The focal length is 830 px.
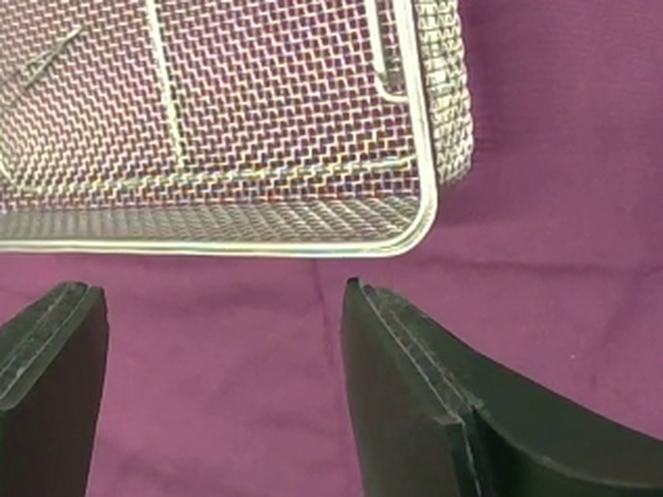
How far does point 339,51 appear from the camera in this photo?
1.220 feet

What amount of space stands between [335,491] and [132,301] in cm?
15.9

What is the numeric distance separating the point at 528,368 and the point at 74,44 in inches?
11.58

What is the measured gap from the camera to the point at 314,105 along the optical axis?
38.8cm

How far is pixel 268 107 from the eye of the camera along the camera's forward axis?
39.9 centimetres

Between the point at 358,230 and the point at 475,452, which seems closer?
the point at 475,452

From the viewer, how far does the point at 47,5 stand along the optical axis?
44.9 cm

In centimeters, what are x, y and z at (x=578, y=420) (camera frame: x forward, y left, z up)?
(8.7, -2.4, -1.7)

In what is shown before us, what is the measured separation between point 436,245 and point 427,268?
1.3 centimetres

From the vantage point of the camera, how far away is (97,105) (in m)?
0.454

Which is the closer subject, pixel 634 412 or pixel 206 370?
pixel 634 412

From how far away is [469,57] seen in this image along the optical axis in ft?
1.139

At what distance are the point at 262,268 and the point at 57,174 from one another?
151 millimetres

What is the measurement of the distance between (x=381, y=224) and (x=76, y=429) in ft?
0.775

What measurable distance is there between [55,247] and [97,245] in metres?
0.031

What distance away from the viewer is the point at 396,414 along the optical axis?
4.20 inches

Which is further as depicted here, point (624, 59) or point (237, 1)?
point (237, 1)

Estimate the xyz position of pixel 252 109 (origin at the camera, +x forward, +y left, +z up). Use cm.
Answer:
(40.5, 4.0, 6.9)

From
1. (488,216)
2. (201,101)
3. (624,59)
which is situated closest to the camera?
(624,59)

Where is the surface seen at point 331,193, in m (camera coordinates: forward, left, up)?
(0.396, 0.001, 0.027)

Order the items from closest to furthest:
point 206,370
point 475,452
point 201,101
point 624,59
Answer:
1. point 475,452
2. point 624,59
3. point 201,101
4. point 206,370

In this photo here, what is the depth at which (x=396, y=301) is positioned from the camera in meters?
0.130

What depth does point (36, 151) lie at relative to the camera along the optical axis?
490 millimetres
